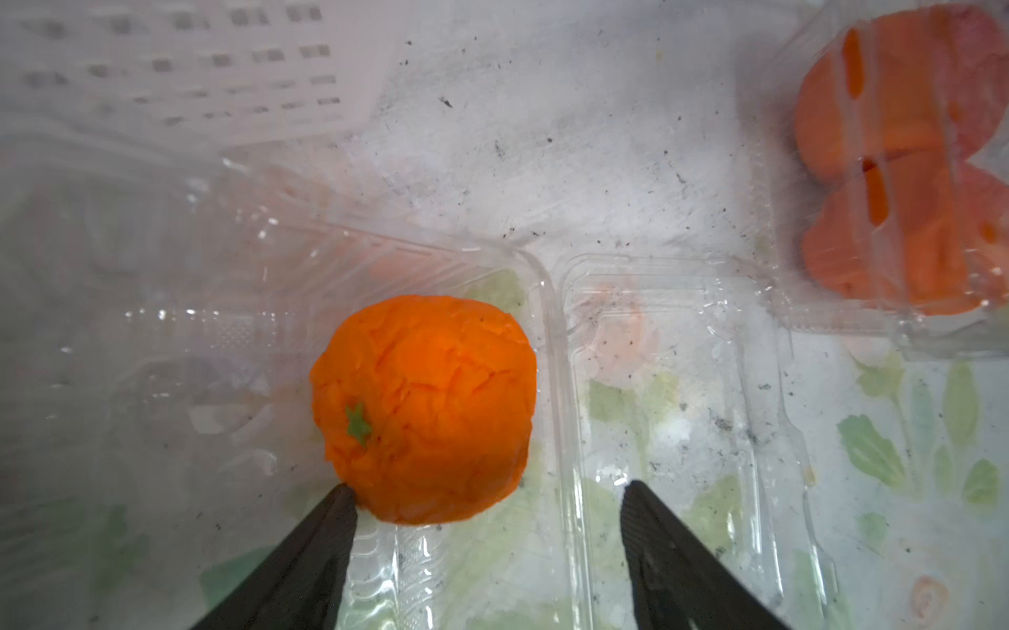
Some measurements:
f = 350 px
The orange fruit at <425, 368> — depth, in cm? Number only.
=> 9.3
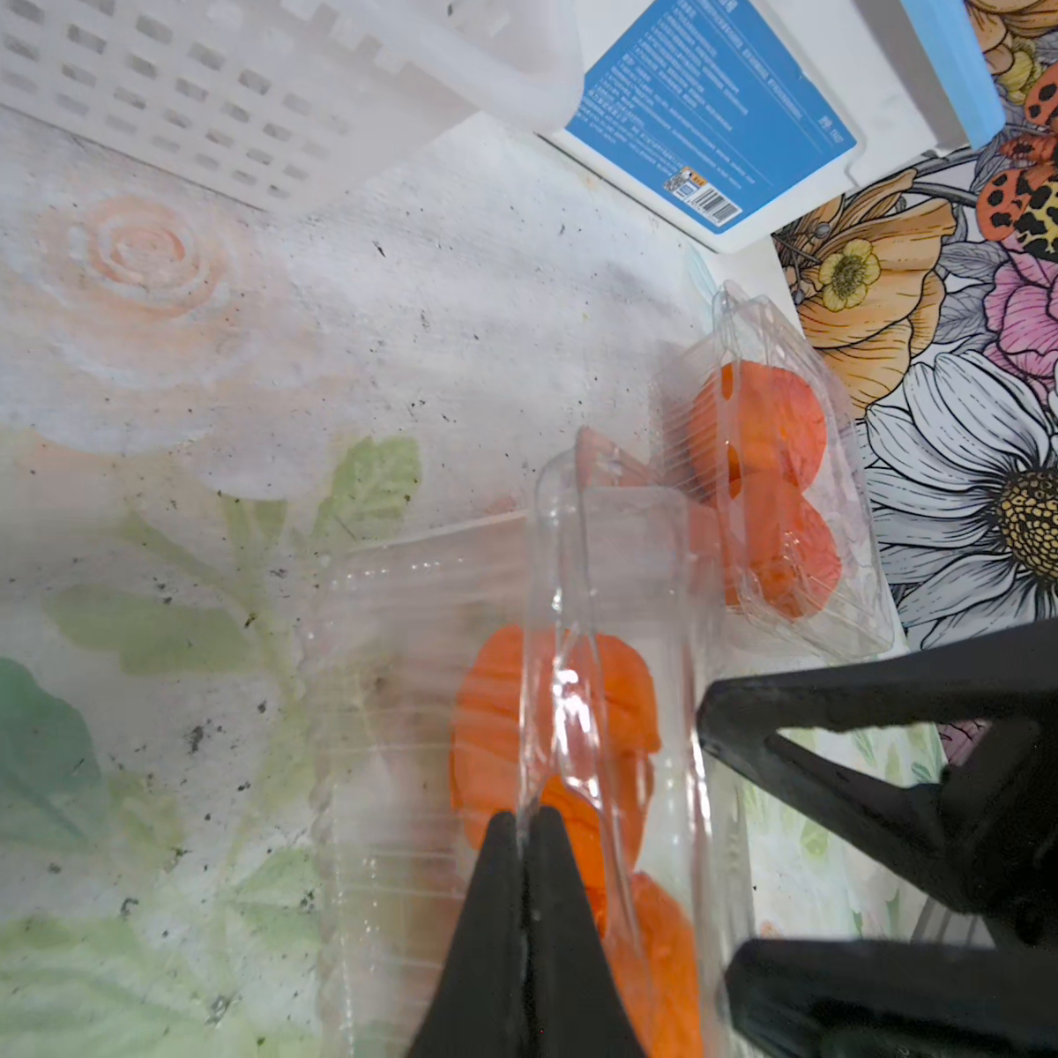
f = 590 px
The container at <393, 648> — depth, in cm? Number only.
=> 18.7
